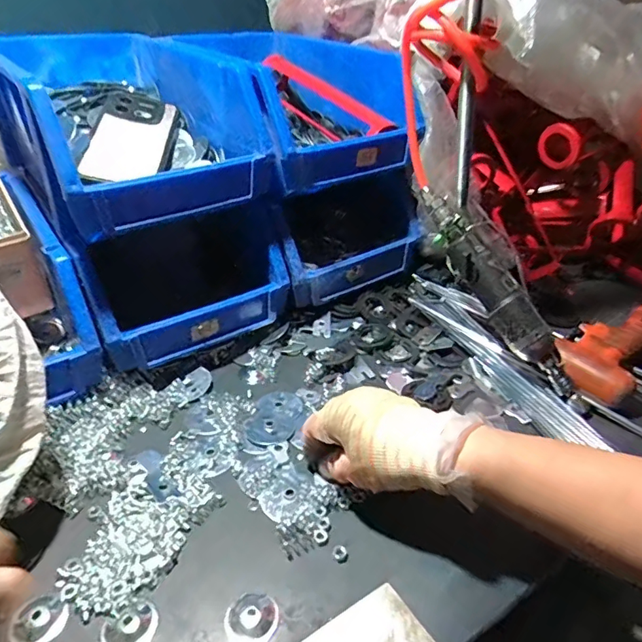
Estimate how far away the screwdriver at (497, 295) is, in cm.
49.4
